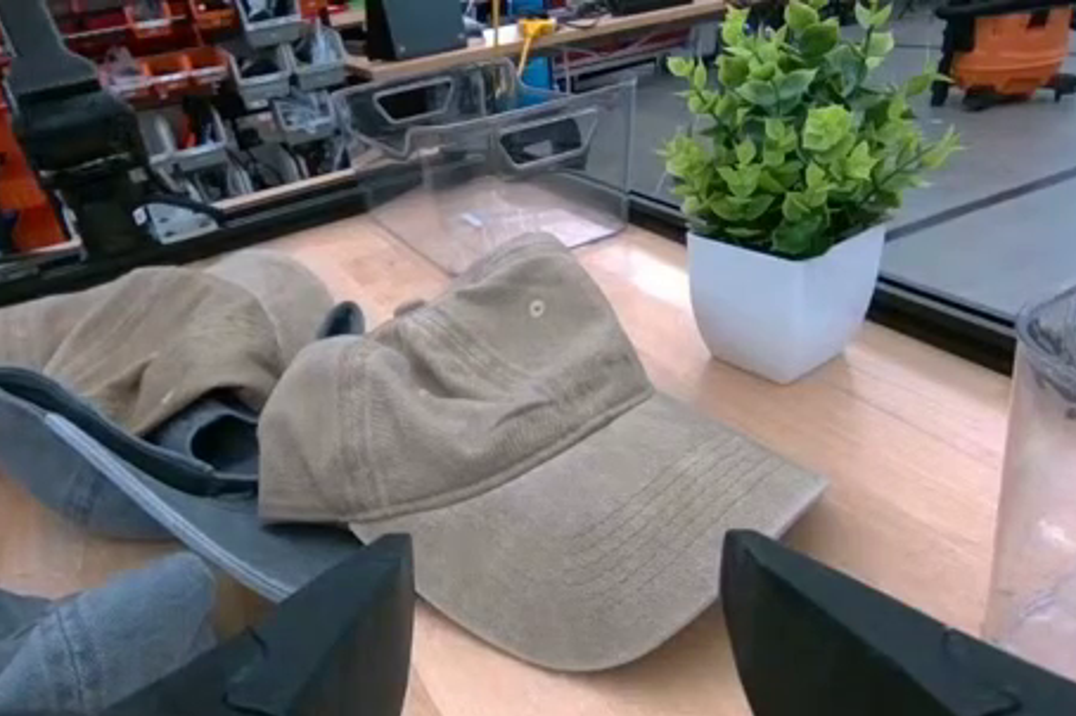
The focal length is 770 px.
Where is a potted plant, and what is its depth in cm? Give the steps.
Position in the image: (799, 155)
Edges: (685, 210), (945, 157)
Apparent span = √((945 - 685)² + (210 - 157)²) = 265 px
Real span ≈ 11.1 cm
Distance from the camera = focal length · real span / apparent span = 770 · 11.1 / 265 = 32.3 cm
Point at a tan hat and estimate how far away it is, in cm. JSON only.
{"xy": [472, 427], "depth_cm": 28.1}
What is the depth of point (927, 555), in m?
0.270
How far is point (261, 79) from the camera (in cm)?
212.0
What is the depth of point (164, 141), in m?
2.110
